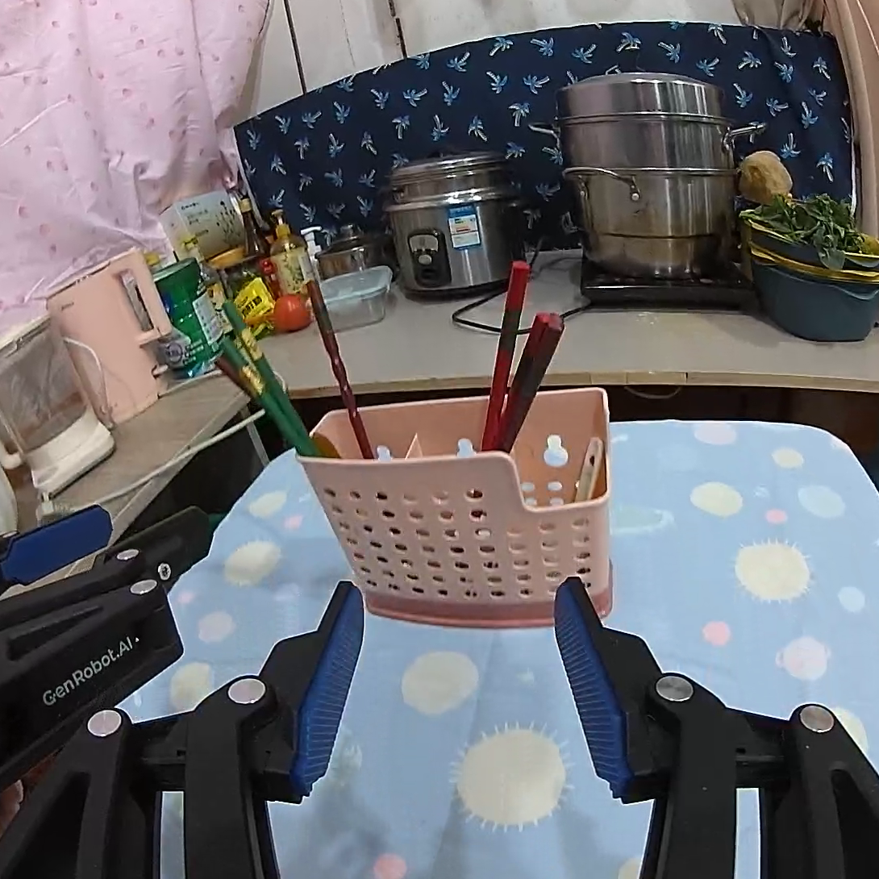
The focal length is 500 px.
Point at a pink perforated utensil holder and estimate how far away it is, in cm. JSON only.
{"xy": [448, 535], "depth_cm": 30.1}
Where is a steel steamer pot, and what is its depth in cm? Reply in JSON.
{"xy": [646, 145], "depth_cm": 55.2}
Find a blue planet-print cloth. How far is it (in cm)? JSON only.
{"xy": [462, 840], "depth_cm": 22.0}
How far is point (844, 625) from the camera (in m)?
0.261
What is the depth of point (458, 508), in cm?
28.5
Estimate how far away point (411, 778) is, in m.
0.257
